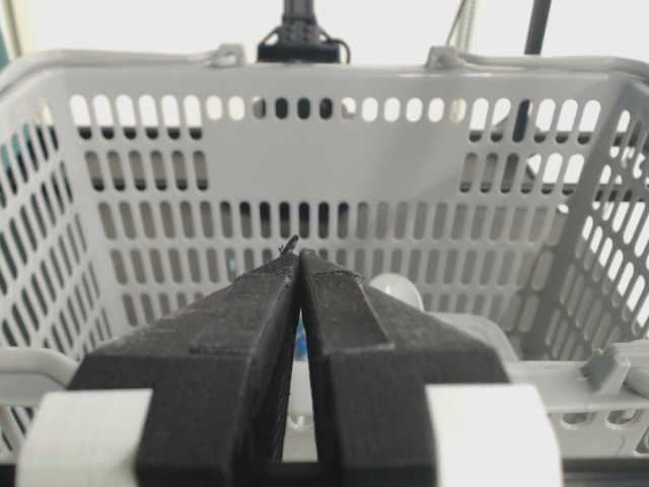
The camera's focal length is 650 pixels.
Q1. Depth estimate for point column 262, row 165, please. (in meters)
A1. 0.476m

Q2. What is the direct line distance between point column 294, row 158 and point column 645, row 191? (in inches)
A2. 9.5in

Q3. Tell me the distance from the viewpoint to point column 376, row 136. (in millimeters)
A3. 467mm

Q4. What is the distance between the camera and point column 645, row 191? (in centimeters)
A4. 43.0cm

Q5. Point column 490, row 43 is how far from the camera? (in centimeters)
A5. 98.1cm

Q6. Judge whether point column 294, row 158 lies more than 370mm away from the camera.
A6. yes

